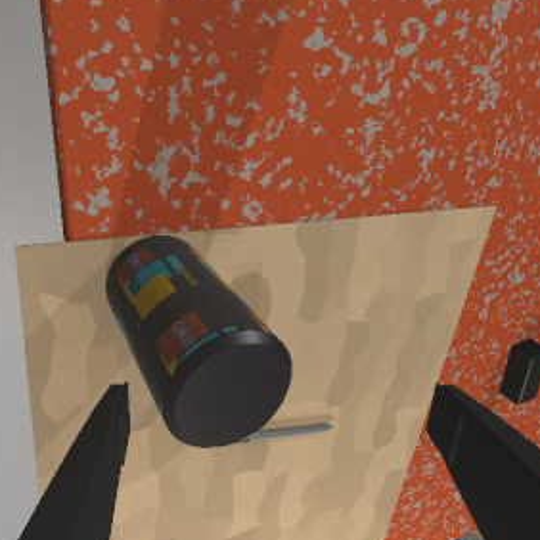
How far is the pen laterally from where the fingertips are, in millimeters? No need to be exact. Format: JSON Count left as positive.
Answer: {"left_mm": -56}
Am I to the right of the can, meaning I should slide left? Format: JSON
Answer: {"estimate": true}
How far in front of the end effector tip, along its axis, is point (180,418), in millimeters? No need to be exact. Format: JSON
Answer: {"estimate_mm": 52}
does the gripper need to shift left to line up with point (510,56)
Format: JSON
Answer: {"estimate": false}
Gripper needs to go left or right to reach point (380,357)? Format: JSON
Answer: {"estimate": "right"}
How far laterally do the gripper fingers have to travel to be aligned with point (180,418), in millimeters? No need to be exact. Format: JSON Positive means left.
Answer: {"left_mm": 33}
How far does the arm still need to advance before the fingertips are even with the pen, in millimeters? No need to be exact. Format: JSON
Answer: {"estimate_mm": 225}
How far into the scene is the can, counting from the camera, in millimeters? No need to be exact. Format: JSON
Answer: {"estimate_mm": 211}
